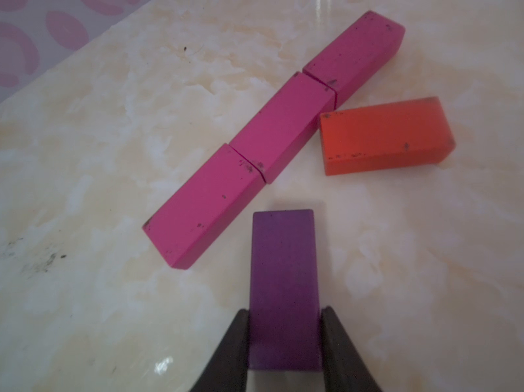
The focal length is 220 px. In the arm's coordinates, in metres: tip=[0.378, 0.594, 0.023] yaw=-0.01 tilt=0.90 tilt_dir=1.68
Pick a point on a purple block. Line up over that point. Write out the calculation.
Purple block: at (283, 258)
Where the gripper would land: (283, 322)
Error right in the picture ~ 0.002 m
Error up in the picture ~ 0.023 m
Picture right, in the arm's axes = (cos(yaw), sin(yaw)) = (cos(-0.01), sin(-0.01)) = (1.000, -0.010)
Picture up, in the arm's axes = (-sin(yaw), cos(yaw)) = (0.010, 1.000)
Move = error right * picture right + error up * picture up = 0.002 * (1.000, -0.010) + 0.023 * (0.010, 1.000) = (0.002, 0.023) m
Goal = tip + move = (0.378, 0.594) + (0.002, 0.023) = (0.380, 0.617) m
Length of the move = sqrt(0.002**2 + 0.023**2) = 0.023 m
Lined up before moving (within 0.02 m)? 0.023 >= 0.02, so no
